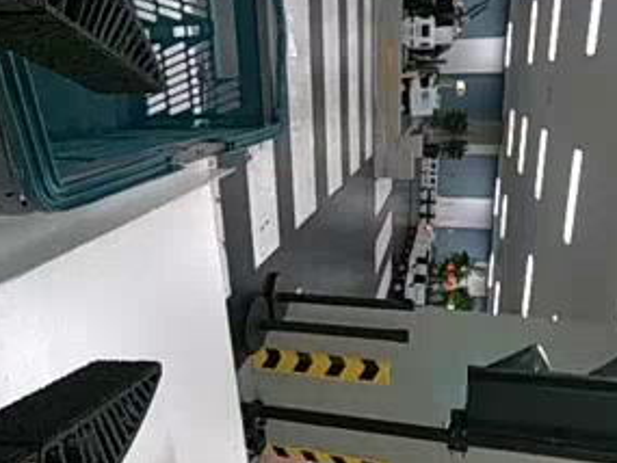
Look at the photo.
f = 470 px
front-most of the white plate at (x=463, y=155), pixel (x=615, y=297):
Not in frame
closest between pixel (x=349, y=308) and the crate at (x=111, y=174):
crate at (x=111, y=174)
